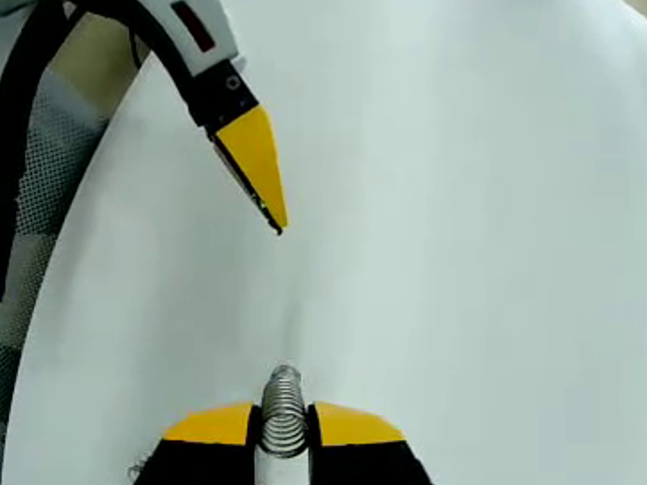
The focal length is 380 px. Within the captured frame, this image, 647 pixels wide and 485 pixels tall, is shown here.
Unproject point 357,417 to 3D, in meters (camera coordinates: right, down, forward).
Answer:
(0.010, 0.049, 0.098)

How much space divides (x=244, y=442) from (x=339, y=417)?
0.03 metres

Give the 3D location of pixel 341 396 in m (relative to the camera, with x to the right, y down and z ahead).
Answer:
(0.012, 0.092, 0.214)

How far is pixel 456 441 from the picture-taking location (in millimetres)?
210

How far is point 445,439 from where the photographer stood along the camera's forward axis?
21.0 cm

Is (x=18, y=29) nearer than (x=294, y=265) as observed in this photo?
Yes

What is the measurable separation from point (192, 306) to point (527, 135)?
0.29 meters

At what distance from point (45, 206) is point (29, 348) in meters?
0.11

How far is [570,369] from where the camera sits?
0.747ft

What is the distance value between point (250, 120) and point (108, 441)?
0.704 ft

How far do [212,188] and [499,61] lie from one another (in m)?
0.28

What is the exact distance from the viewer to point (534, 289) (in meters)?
0.24

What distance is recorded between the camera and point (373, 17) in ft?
0.99

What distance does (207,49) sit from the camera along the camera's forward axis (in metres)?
0.12

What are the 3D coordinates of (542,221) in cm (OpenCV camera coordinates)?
(17.0, -1.5, 25.8)

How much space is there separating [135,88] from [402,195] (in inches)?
8.93

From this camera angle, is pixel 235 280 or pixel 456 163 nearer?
pixel 235 280

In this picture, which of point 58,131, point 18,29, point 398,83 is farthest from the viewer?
point 398,83

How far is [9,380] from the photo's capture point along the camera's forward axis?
0.693ft

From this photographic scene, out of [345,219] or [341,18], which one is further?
[341,18]

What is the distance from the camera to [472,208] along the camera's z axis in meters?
0.26

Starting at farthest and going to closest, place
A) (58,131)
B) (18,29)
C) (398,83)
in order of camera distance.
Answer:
(398,83) > (58,131) > (18,29)

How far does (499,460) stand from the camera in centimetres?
20.7
